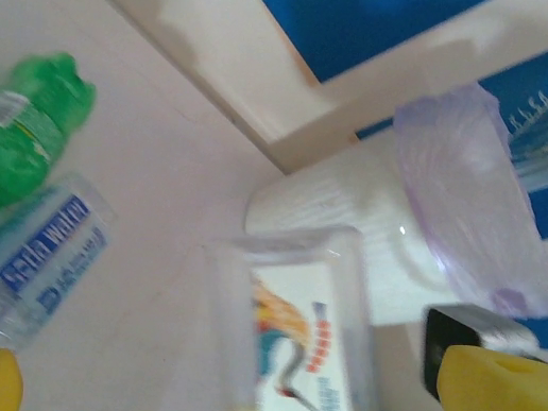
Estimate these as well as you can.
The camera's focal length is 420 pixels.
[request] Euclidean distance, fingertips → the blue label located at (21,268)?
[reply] Roughly 172mm.
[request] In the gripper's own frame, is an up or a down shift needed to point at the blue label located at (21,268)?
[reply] Down.
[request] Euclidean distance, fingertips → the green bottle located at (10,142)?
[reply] Roughly 212mm.
